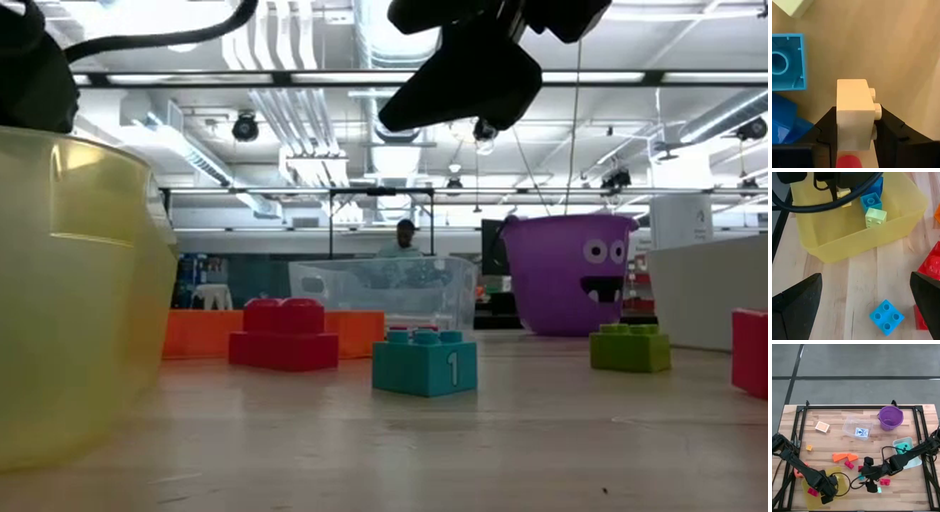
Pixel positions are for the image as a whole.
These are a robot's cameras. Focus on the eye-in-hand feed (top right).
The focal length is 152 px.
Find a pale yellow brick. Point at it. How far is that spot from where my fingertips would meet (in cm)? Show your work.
Where the fingertips would meet: pixel (853, 112), depth ≈ 11.0 cm
Pale yellow brick: pixel (852, 112), depth ≈ 7.4 cm
Ahead = object depth - fingertip depth = 7.4 - 11.0 = -3.6 cm
Right of the fingertips ≈ -0.3 cm
Down from the fingertips ≈ -0.6 cm
Distance = sqrt(ahead^2 + right^2 + down^2) = sqrt((-3.6)^2 + (-0.3)^2 + (-0.6)^2) = 3.7 cm
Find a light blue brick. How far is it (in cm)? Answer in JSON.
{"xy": [772, 61], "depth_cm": 8.6}
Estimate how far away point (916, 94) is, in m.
0.13
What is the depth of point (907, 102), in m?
0.13
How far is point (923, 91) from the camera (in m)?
0.13
